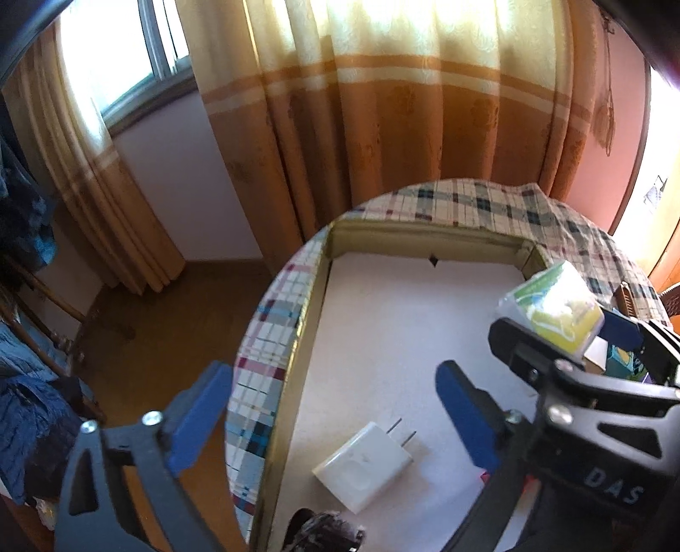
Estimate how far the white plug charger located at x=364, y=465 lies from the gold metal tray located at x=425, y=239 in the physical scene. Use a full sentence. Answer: The 3D distance between the gold metal tray located at x=425, y=239 and the white plug charger located at x=364, y=465 comes to 0.185m.
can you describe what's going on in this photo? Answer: a gripper with blue pads is over a round table covered with a plaid cloth, where a few small items sit in and around a shallow tray. the table is in a room with a brown floor, and daylight is coming in from a window on the left. some dark blue fabric is piled up at the left edge.
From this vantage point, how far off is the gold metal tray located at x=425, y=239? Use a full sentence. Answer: From the look of it, the gold metal tray located at x=425, y=239 is 0.218m from the camera.
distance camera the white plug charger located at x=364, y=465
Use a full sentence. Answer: The picture puts the white plug charger located at x=364, y=465 at a depth of 0.116m.
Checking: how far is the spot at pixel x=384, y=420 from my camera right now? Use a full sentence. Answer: Relative to the camera, the spot at pixel x=384, y=420 sits at a depth of 0.151m.
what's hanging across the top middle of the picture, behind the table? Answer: it's a yellow and orange-brown curtain with light coming through it.
